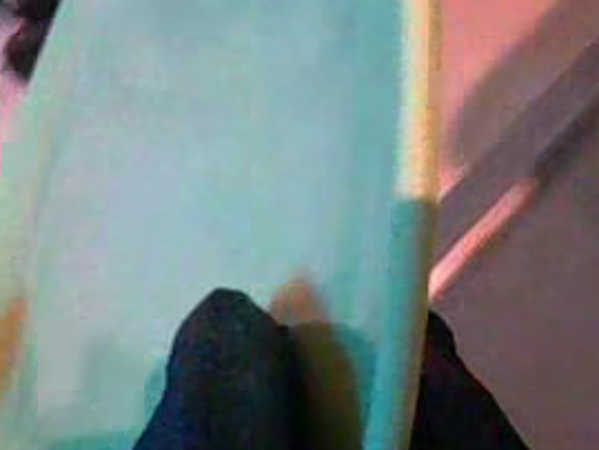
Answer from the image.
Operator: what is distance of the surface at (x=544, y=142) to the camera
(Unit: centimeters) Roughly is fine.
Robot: 21
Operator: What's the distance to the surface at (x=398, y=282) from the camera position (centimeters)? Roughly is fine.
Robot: 7
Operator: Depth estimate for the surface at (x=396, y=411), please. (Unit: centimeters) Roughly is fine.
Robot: 7
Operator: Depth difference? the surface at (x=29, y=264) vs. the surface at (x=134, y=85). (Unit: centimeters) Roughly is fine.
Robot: 3
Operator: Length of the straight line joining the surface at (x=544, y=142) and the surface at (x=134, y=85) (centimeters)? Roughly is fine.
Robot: 10
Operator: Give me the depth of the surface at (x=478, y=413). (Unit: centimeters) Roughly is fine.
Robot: 7
